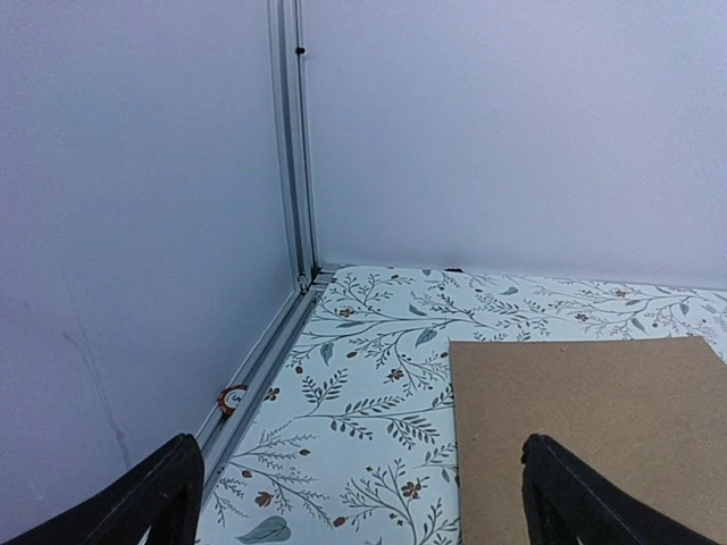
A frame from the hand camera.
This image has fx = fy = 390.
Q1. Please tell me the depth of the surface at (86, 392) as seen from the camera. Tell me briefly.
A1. The surface at (86, 392) appears at a camera distance of 195 millimeters.

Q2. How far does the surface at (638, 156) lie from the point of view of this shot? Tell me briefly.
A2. The estimated depth of the surface at (638, 156) from the camera is 382 millimeters.

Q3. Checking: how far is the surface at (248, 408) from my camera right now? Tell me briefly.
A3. Looking through the camera, the surface at (248, 408) is about 302 millimeters away.

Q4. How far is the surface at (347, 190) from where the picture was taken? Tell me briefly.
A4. The surface at (347, 190) appears at a camera distance of 491 millimeters.

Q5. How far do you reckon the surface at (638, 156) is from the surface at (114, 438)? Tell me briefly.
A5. Measured point to point, the surface at (638, 156) and the surface at (114, 438) are 603 millimeters apart.

